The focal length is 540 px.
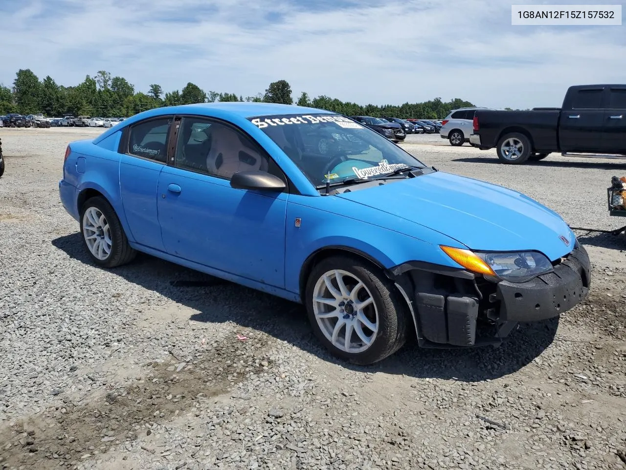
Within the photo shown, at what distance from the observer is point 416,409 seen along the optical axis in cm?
304

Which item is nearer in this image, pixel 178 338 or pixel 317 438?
pixel 317 438

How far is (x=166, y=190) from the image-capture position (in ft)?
14.8

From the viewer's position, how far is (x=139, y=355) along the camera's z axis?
367cm

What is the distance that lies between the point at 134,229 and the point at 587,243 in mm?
4987

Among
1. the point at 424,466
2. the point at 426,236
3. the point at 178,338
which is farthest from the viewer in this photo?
the point at 178,338

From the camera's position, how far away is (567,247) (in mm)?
3637

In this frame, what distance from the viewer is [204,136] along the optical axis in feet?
14.6

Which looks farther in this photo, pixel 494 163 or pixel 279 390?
pixel 494 163

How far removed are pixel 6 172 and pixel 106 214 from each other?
936 centimetres

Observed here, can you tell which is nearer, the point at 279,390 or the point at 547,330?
the point at 279,390

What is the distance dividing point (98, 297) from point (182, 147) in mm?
1488

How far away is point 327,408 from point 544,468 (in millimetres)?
1138

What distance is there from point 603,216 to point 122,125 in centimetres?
658

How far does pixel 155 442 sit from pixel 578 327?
121 inches

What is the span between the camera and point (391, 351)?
336cm

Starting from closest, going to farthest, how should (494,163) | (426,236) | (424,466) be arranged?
(424,466), (426,236), (494,163)

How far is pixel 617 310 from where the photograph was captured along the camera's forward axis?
428cm

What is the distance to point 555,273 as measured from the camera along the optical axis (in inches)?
130

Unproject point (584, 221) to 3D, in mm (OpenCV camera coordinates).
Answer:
(3713, -184, 7340)

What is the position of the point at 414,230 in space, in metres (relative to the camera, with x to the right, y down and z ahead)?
(0.62, -0.03, 3.26)

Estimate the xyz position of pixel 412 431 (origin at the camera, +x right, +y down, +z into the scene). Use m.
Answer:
(0.53, 1.04, 2.85)

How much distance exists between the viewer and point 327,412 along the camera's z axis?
9.87 feet
